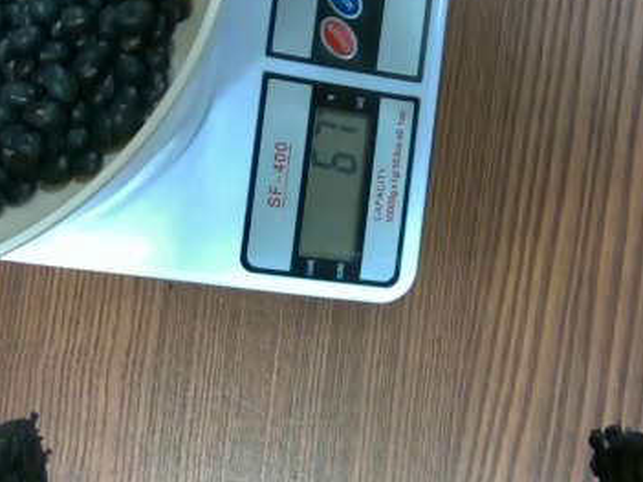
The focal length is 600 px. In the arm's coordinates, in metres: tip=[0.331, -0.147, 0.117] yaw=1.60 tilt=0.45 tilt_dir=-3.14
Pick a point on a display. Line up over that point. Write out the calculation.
Display: pixel (330, 222)
Where the gripper would land: (328, 334)
Offset right in the image ≈ 0.001 m
Offset up in the image ≈ 0.041 m
Image right, in the arm's axes = (cos(yaw), sin(yaw)) = (cos(1.60), sin(1.60)) = (-0.029, 1.000)
Image up, in the arm's axes = (-sin(yaw), cos(yaw)) = (-1.000, -0.029)
Move = offset right * image right + offset up * image up = 0.001 * (-0.029, 1.000) + 0.041 * (-1.000, -0.029) = (-0.041, 0.000) m
New position = tip + move = (0.331, -0.147) + (-0.041, 0.000) = (0.290, -0.147) m
Length of the move = sqrt((-0.041)^2 + 0.000^2) = 0.041 m
Lined up already (within 0.02 m)? 0.041 >= 0.02, so no
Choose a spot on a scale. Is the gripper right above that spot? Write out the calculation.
Scale: pixel (270, 197)
Where the gripper would land: (328, 334)
Offset right in the image ≈ -0.020 m
Offset up in the image ≈ 0.050 m
Image right, in the arm's axes = (cos(yaw), sin(yaw)) = (cos(1.60), sin(1.60)) = (-0.029, 1.000)
Image up, in the arm's axes = (-sin(yaw), cos(yaw)) = (-1.000, -0.029)
Move = offset right * image right + offset up * image up = -0.020 * (-0.029, 1.000) + 0.050 * (-1.000, -0.029) = (-0.049, -0.021) m
New position = tip + move = (0.331, -0.147) + (-0.049, -0.021) = (0.282, -0.168) m
Length of the move = sqrt((-0.049)^2 + (-0.021)^2) = 0.053 m
Lined up (within 0.02 m)? 0.053 >= 0.02, so no
